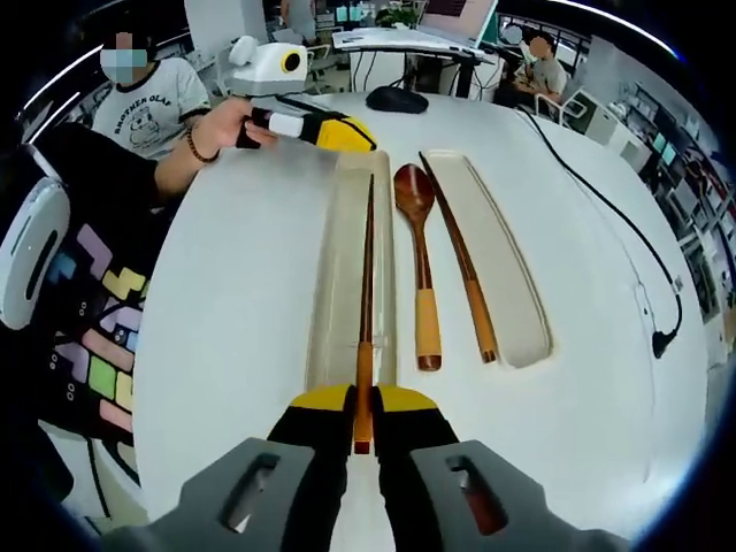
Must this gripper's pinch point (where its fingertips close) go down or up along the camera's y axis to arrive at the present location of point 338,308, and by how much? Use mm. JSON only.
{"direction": "up", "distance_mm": 32}

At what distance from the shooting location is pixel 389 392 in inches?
3.76

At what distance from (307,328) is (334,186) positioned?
0.465 ft

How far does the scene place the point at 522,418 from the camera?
0.124 meters

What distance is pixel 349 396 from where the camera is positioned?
3.71 inches

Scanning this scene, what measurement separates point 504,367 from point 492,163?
0.245 m

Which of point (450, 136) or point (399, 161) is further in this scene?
point (450, 136)

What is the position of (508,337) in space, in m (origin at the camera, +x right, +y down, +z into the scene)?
(0.107, 0.046, 0.154)

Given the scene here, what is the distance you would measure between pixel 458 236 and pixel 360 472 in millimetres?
193

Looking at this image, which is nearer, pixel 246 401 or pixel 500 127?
pixel 246 401

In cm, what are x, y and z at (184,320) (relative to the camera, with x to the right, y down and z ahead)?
(-15.5, 3.8, 16.3)

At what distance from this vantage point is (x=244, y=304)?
0.559ft

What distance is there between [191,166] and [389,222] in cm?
29.2

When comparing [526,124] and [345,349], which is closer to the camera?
[345,349]

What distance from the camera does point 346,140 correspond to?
196 mm

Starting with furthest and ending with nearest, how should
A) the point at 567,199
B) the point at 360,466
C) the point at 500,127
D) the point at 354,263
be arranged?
the point at 500,127 → the point at 567,199 → the point at 354,263 → the point at 360,466

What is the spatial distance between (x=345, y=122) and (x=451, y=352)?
217 mm

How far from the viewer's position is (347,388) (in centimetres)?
10.0

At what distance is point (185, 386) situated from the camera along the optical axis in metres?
0.137

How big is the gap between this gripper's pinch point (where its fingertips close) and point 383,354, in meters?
0.024

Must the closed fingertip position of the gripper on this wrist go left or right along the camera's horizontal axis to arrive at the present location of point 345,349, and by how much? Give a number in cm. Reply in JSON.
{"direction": "left", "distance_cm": 2.4}

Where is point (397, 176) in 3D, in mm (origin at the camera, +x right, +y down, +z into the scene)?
(30, -94, 215)

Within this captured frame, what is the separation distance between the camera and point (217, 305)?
0.170 metres

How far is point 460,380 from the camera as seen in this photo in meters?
0.142

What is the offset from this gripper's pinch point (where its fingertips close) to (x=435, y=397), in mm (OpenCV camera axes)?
(34, 23, 10)

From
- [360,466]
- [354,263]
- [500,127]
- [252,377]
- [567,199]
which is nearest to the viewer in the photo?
[360,466]

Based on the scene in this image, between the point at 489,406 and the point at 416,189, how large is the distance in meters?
0.186
